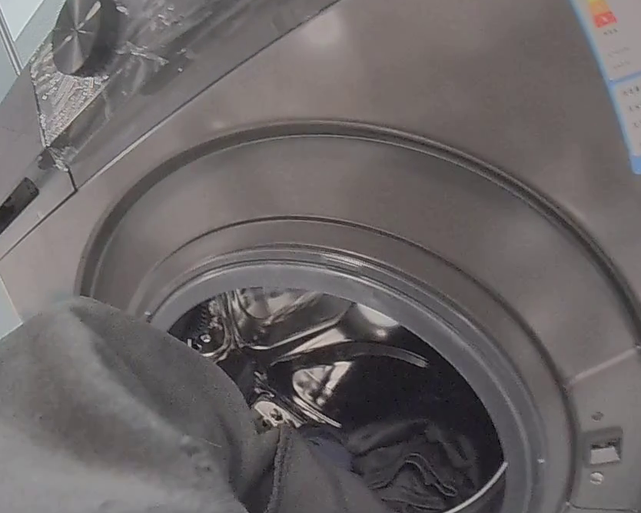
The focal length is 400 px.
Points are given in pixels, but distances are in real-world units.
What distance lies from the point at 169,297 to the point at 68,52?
0.179m

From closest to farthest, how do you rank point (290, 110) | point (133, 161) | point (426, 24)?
point (426, 24), point (290, 110), point (133, 161)

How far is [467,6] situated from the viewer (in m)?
0.154

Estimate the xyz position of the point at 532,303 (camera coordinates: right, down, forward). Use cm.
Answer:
(10.2, 2.0, 19.1)

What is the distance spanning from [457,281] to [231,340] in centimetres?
48.8

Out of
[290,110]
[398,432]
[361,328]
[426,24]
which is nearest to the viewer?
[426,24]

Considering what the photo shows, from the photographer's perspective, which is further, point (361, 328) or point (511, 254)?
point (361, 328)

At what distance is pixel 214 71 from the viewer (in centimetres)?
19.4

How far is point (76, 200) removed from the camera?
25.8 centimetres

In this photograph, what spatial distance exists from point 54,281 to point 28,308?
8.1 cm

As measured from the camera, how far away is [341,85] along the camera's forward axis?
181 millimetres

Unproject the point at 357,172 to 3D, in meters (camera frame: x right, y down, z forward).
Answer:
(0.018, -0.040, 0.198)

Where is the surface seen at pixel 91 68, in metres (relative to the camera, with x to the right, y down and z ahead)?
(-0.131, -0.120, 0.205)

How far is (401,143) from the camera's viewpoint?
0.184 m

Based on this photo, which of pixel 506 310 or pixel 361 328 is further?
pixel 361 328

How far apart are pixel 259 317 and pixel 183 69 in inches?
18.18

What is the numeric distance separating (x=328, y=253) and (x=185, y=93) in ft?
0.381

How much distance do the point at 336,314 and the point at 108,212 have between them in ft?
1.184

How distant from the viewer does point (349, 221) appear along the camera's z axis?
0.210 m

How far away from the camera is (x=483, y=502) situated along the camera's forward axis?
11.73 inches

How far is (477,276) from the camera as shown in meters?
0.197

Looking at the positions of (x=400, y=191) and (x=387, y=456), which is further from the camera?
(x=387, y=456)

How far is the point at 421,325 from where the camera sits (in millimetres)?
208
